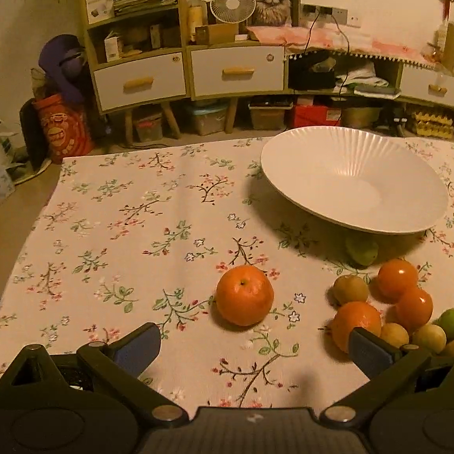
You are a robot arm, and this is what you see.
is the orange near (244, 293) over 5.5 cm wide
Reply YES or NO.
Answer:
NO
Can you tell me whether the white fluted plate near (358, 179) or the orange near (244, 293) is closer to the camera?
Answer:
The orange
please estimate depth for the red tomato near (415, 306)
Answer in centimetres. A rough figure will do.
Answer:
19 cm
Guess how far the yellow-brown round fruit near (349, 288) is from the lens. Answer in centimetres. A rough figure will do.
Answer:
21 cm
